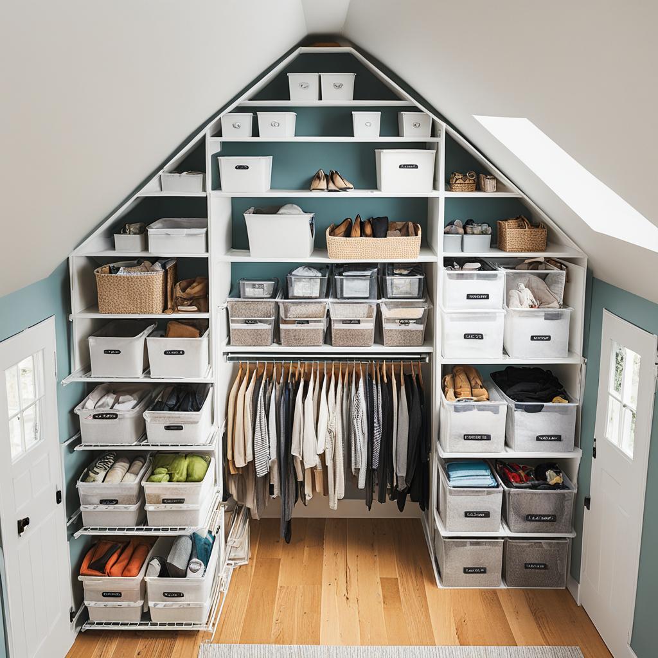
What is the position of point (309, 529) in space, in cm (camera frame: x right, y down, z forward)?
(-13, 131, 456)

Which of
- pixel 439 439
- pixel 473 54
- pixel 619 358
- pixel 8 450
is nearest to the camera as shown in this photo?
pixel 473 54

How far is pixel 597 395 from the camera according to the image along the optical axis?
3.61 metres

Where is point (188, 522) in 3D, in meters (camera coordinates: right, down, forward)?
(-0.74, 1.01, 3.67)

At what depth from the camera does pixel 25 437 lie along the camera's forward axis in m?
3.09

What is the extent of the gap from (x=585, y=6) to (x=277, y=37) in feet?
7.21

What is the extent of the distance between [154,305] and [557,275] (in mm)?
2196

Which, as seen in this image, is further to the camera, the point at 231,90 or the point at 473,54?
the point at 231,90

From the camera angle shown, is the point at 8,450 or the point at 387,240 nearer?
the point at 8,450

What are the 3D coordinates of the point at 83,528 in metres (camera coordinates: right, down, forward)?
(-1.28, 1.04, 3.64)

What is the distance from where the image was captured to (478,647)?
3473 millimetres

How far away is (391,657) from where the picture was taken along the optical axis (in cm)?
340

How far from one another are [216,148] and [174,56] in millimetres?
1862

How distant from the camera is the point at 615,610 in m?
3.35

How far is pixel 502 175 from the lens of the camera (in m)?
3.76

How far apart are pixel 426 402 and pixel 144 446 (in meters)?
1.67

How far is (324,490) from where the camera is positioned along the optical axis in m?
4.45

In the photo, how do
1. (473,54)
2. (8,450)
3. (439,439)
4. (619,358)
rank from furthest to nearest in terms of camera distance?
1. (439,439)
2. (619,358)
3. (8,450)
4. (473,54)

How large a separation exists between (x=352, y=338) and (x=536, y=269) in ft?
3.67

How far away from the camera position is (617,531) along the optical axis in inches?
131

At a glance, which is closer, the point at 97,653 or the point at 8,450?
the point at 8,450

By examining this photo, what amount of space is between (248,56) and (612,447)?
252 cm

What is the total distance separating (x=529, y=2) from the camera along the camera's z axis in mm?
1482
